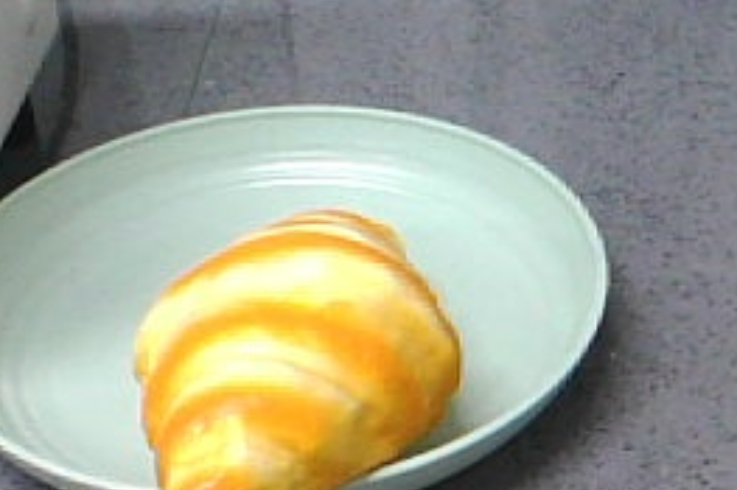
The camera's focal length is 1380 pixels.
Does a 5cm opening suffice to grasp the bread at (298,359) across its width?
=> No.
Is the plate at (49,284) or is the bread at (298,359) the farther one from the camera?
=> Farther: the plate
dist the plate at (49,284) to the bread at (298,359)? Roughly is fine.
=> approx 15cm
